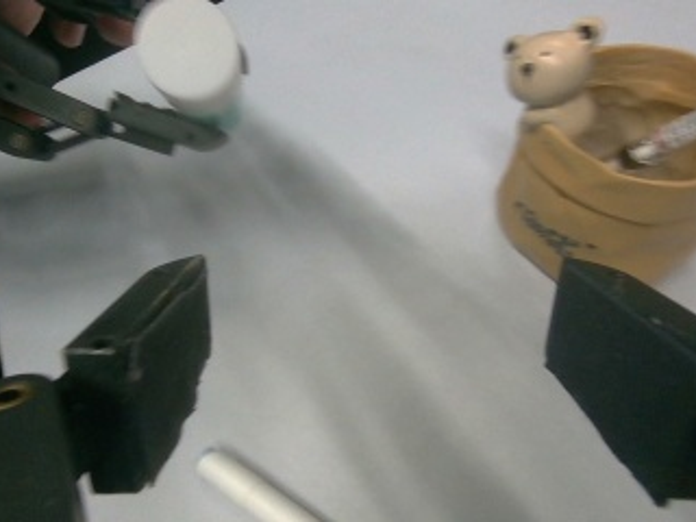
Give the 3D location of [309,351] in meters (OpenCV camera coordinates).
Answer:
(-0.018, 0.042, 0.222)

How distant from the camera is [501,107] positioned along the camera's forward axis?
294mm

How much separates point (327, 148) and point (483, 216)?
0.363ft

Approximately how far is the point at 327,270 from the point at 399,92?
14.9cm

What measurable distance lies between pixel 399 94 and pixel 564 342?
261 millimetres

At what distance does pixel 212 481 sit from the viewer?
0.606 feet

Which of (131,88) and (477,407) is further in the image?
(131,88)

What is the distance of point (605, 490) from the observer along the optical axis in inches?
6.65

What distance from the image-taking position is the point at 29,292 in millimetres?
278

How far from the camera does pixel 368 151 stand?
0.29 m

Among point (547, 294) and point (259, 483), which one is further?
point (547, 294)

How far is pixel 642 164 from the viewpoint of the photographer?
0.18 meters

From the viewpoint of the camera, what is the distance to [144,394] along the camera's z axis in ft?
0.23

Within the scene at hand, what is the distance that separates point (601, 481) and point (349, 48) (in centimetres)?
32.4

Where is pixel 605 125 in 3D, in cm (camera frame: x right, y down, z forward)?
(11.1, -5.9, 20.6)

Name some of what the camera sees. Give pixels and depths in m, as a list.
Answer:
- white pen (246, 490): 0.179 m
- bear pot (623, 185): 0.154 m

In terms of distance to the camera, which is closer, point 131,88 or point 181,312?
point 181,312

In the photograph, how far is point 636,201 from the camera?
15.5cm
